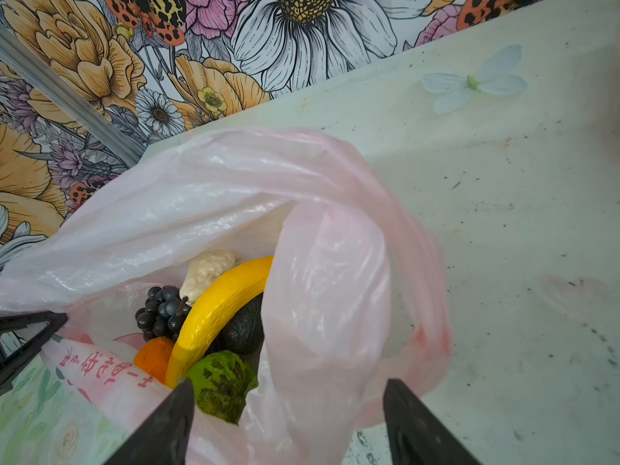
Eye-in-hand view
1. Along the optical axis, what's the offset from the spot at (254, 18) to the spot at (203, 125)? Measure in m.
0.192m
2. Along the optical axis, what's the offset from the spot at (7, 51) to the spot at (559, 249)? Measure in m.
-0.311m
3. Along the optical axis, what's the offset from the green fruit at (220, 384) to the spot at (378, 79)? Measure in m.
0.202m
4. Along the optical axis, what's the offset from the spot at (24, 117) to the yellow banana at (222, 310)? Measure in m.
-0.322m
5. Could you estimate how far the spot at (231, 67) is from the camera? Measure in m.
0.510m
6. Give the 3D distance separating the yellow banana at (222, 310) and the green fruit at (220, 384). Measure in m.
0.061m
